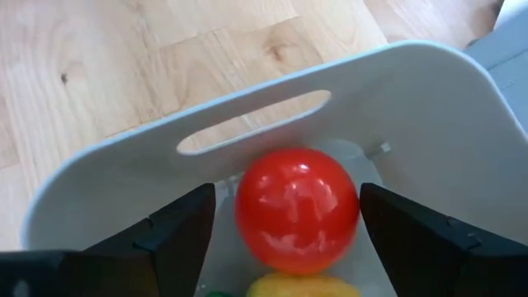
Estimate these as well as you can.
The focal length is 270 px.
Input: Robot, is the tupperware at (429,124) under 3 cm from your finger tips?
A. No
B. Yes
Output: A
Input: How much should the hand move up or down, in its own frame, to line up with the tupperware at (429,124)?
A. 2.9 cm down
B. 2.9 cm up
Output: B
